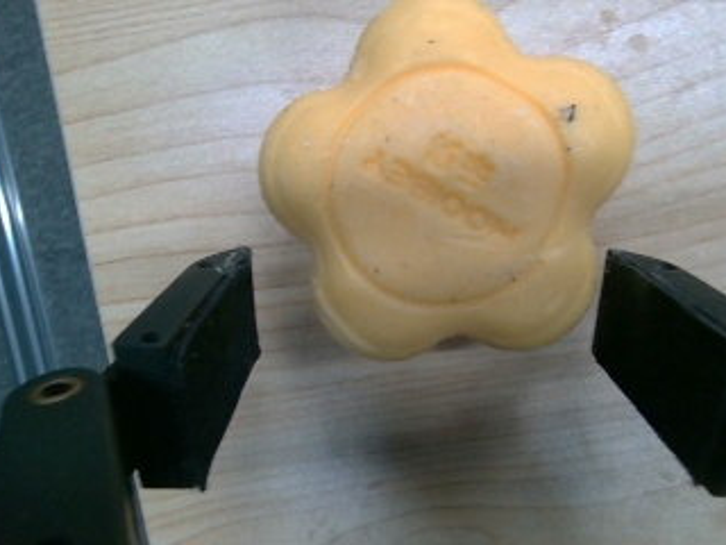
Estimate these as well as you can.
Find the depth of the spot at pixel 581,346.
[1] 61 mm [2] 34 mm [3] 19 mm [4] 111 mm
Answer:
[4]
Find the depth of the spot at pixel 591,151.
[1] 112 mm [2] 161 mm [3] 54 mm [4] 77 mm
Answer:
[4]
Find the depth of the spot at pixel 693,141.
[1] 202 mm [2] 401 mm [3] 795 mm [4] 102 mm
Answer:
[4]
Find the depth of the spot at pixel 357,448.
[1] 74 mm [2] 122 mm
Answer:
[2]
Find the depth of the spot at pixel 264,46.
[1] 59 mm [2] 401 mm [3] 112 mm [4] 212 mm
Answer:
[3]
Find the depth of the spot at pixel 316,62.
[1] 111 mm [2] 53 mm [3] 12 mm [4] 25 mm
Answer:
[1]
